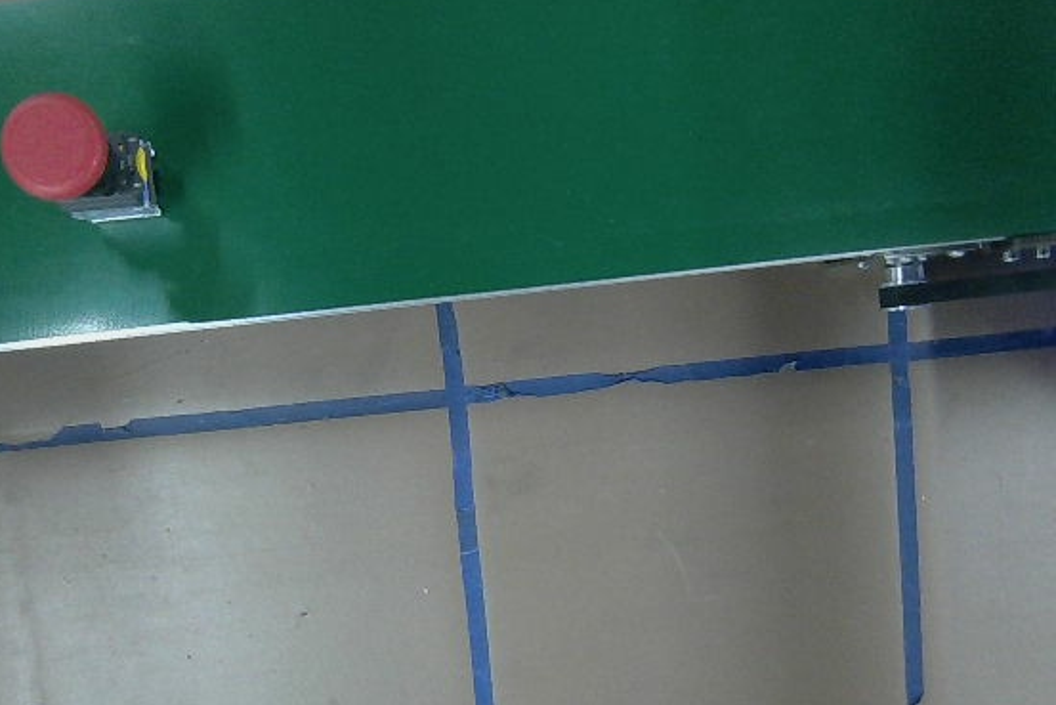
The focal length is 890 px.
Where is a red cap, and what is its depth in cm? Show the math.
Position in the image: (52, 138)
Edges: (0, 147), (107, 147)
Apparent size = 107 − 0 = 107 px
Physical size ≈ 3.9 cm
Depth = focal length × physical size / apparent size = 890 × 3.9 / 107 = 32.4 cm
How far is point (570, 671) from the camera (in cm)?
48.7
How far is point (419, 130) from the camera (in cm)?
39.3
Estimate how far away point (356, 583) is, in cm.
48.2
